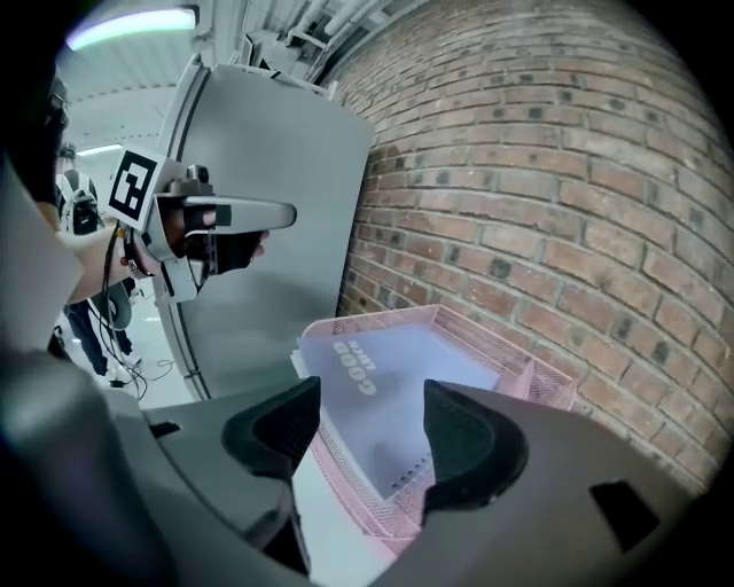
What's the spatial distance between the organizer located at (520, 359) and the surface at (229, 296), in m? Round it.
~0.68 m.
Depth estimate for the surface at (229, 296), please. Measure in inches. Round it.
~15 in.
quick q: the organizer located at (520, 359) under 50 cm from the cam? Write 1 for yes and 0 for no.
1
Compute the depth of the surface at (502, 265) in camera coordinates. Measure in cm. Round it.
~28 cm.
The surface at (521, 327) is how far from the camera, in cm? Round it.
~26 cm.
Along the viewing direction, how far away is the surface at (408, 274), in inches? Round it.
~18 in.
